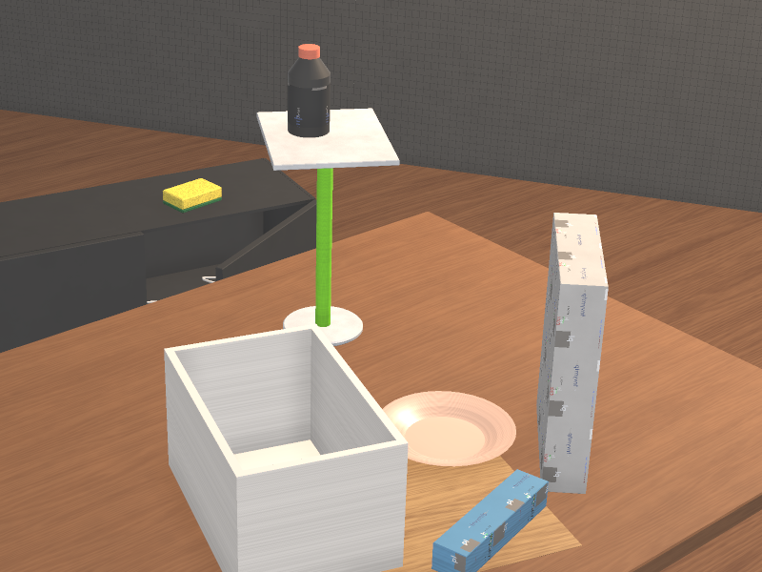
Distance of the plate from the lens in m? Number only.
2.00
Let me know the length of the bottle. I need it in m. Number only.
0.13
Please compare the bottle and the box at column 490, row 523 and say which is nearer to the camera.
box
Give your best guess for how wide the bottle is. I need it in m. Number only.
0.06
